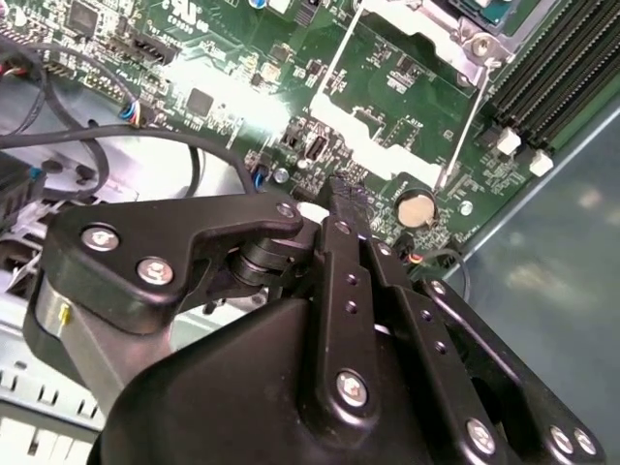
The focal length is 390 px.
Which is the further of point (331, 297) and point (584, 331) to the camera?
point (584, 331)

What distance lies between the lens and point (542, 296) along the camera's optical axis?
0.561 feet

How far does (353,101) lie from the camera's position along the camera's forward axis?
0.18 m

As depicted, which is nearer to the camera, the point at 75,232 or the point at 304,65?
the point at 75,232

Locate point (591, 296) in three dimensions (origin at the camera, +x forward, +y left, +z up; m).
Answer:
(0.161, -0.120, -0.028)

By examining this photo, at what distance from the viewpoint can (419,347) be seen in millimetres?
82

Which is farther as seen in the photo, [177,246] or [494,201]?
[494,201]

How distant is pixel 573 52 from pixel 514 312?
0.12m

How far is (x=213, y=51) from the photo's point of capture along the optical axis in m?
0.17

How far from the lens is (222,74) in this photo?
0.18m

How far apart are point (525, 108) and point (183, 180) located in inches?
7.10

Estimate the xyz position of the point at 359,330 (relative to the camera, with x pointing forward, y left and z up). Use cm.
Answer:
(7.7, -1.0, -2.0)

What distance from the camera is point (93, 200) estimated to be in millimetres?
224

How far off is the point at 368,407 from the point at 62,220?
2.48 inches

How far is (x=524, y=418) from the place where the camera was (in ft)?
0.27

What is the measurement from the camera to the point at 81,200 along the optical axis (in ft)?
0.71

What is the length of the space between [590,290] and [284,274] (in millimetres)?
134
